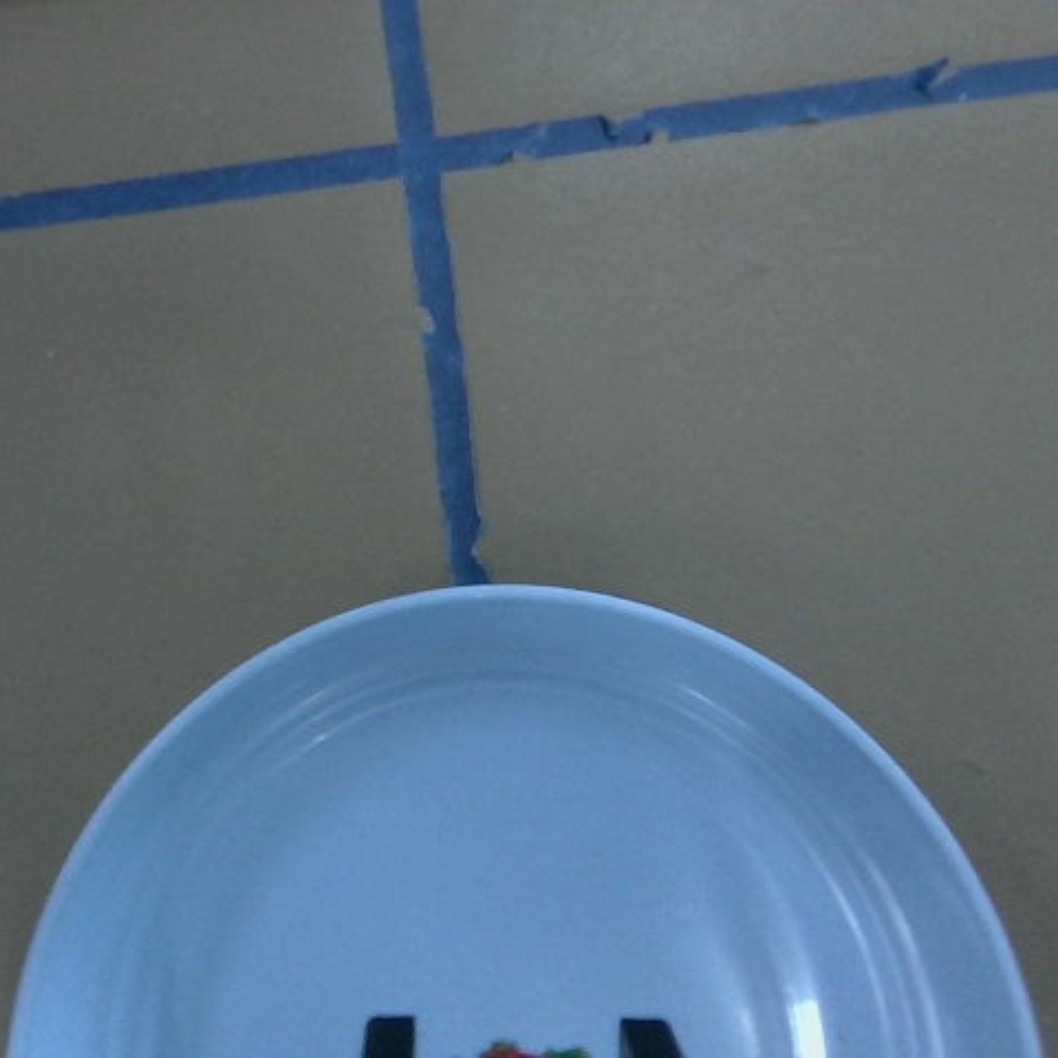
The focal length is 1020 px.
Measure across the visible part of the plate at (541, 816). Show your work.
Actual size ≈ 16.8 cm
Edge pixels: (91, 822), (940, 822)
Size in the image = 940 - 91 = 849 px
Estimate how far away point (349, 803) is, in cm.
23.0
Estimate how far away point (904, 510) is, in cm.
23.8
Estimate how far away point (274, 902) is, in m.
0.228
